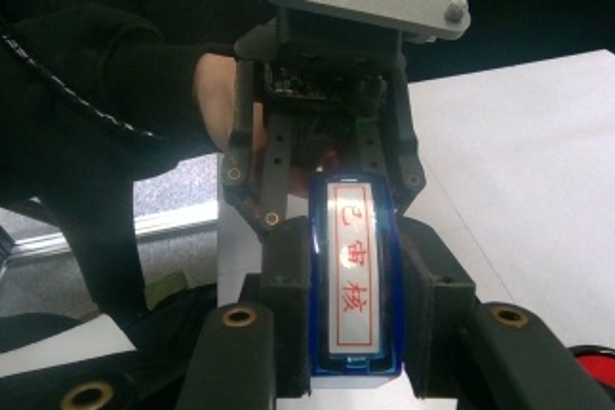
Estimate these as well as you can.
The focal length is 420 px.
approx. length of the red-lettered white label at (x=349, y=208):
1.5 in
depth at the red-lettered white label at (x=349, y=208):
3.7 in
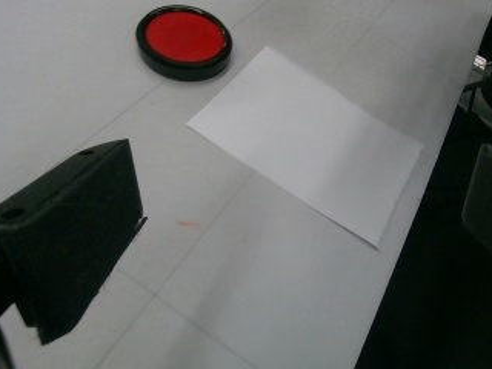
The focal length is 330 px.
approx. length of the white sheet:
5.8 in
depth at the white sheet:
9.6 in
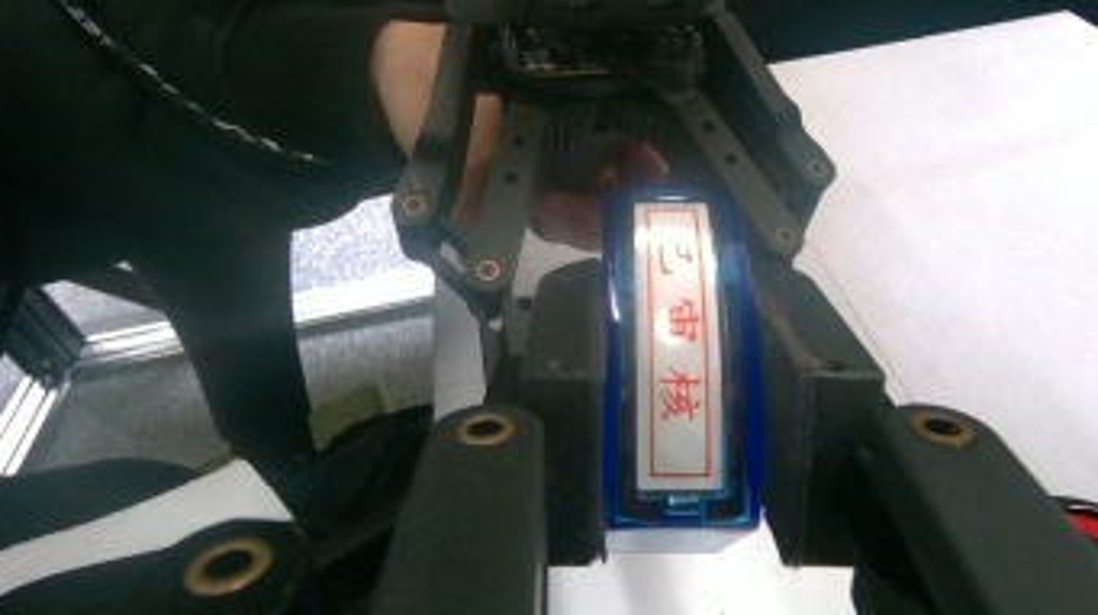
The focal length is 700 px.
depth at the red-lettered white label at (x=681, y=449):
3.3 in
